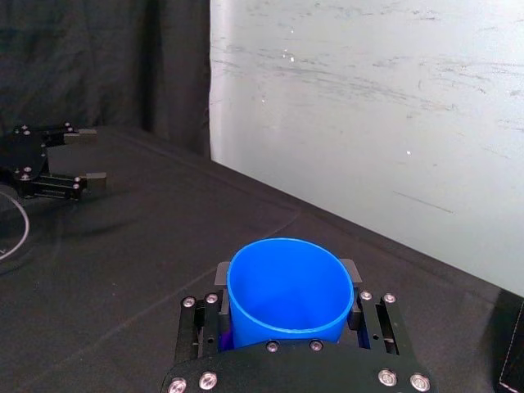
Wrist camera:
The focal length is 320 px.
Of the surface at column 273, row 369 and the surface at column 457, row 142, the surface at column 273, row 369 is higher.
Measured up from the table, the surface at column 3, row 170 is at 0.10 meters.
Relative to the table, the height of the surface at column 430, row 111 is 0.13 meters.
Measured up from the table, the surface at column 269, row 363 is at 0.14 meters.
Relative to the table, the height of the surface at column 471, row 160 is 0.06 meters.
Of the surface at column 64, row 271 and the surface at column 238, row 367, the surface at column 64, row 271 is lower.
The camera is 0.23 meters above the table.
